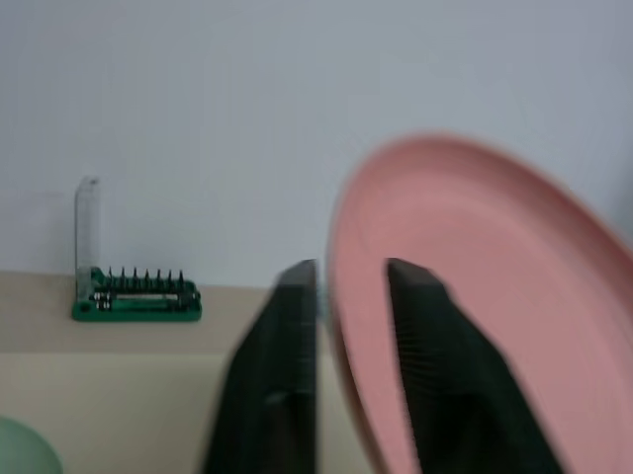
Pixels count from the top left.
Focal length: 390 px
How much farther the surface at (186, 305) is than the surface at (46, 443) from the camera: 10 inches.
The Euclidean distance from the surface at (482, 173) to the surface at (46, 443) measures 14 inches.
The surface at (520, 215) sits 8 inches from the camera.
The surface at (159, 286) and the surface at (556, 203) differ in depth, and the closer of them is the surface at (556, 203).
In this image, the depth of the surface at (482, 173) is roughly 8 inches.
